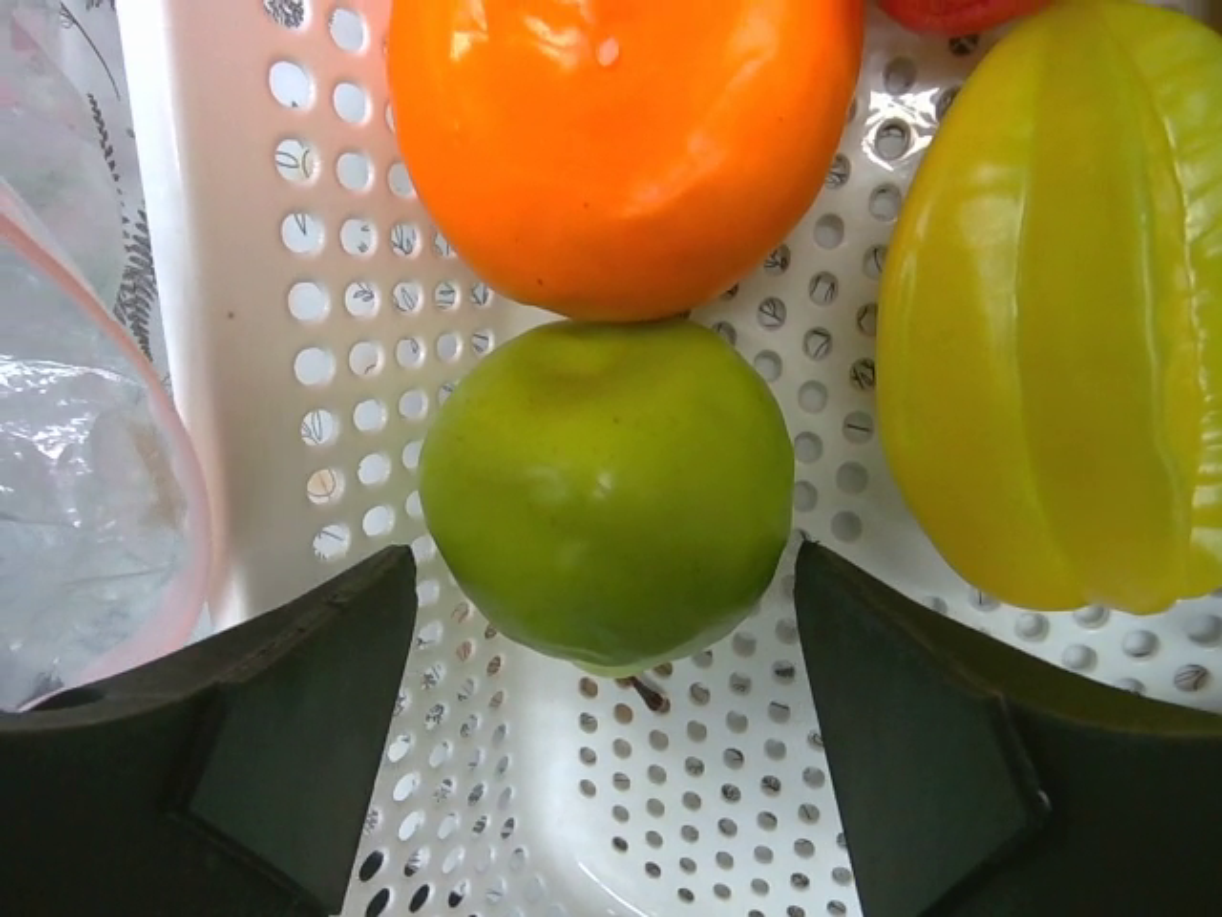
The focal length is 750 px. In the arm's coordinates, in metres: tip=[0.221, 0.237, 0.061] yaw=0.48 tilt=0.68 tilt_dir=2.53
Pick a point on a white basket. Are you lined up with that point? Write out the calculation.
White basket: pixel (537, 793)
Spot straight below the gripper: (604, 563)
Gap right in the image ~ -0.038 m
Gap up in the image ~ -0.099 m
Image right, in the arm's axes = (cos(yaw), sin(yaw)) = (cos(0.48), sin(0.48)) = (0.887, 0.462)
Image up, in the arm's axes = (-sin(yaw), cos(yaw)) = (-0.462, 0.887)
Move = gap right * image right + gap up * image up = -0.038 * (0.887, 0.462) + (-0.099) * (-0.462, 0.887) = (0.012, -0.105) m
New position = tip + move = (0.221, 0.237) + (0.012, -0.105) = (0.233, 0.132) m
Length of the move = sqrt(0.012**2 + (-0.105)**2) = 0.106 m
Lined up (within 0.02 m)? 0.106 >= 0.02, so no
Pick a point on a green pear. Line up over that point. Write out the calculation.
Green pear: pixel (608, 463)
Spot straight below the gripper: (604, 563)
Gap right in the image ~ 0.010 m
Gap up in the image ~ 0.028 m
Image right, in the arm's axes = (cos(yaw), sin(yaw)) = (cos(0.48), sin(0.48)) = (0.887, 0.462)
Image up, in the arm's axes = (-sin(yaw), cos(yaw)) = (-0.462, 0.887)
Move = gap right * image right + gap up * image up = 0.010 * (0.887, 0.462) + 0.028 * (-0.462, 0.887) = (-0.004, 0.029) m
New position = tip + move = (0.221, 0.237) + (-0.004, 0.029) = (0.217, 0.266) m
Length of the move = sqrt((-0.004)**2 + 0.029**2) = 0.029 m
Lined up already (within 0.02 m)? 0.029 >= 0.02, so no
